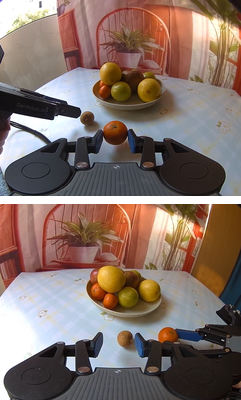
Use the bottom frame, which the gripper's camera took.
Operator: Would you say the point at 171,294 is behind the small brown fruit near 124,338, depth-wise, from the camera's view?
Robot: yes
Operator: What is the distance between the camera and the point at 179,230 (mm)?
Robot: 460
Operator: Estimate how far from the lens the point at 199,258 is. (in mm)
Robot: 585
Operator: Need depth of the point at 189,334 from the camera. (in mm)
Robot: 171
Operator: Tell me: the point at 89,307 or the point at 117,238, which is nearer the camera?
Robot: point at 89,307
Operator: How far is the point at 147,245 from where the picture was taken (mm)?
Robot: 500
